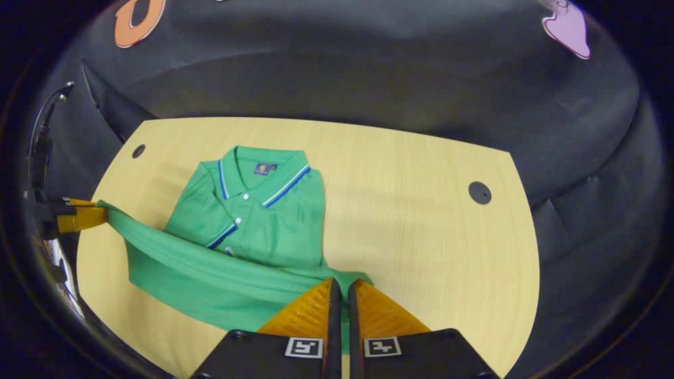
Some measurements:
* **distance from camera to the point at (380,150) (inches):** 16.4
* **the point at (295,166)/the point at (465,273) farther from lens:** point at (295,166)
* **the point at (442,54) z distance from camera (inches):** 10.2
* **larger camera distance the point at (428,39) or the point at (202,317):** point at (428,39)
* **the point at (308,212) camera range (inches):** 13.0
